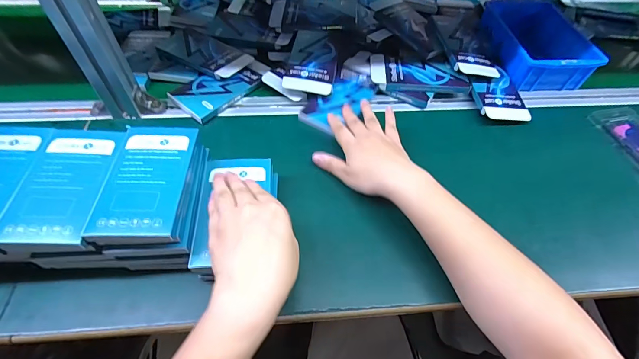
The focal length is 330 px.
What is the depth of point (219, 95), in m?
0.50
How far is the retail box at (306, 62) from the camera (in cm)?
53.2
